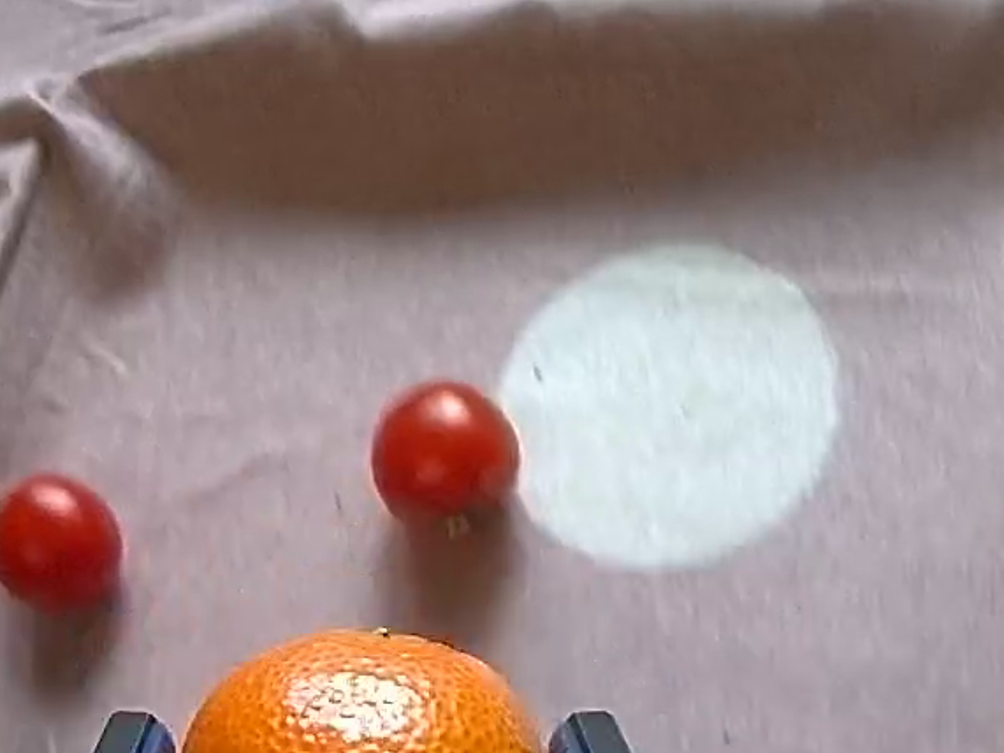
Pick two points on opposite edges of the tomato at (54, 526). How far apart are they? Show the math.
Actual size ≈ 2.7 cm
Edges: (54, 475), (54, 607)
Apparent size = 607 − 475 = 132 px
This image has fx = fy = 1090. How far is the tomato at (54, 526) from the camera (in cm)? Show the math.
Distance from the camera = focal length × actual size / apparent size = 1090 × 2.7 / 132 = 22.3 cm
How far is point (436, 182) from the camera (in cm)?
24.7
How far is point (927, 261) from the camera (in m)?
0.196
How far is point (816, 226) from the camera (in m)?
0.210
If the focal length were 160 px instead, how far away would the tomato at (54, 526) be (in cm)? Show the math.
Distance from the camera = focal length × actual size / apparent size = 160 × 2.7 / 132 = 3.3 cm
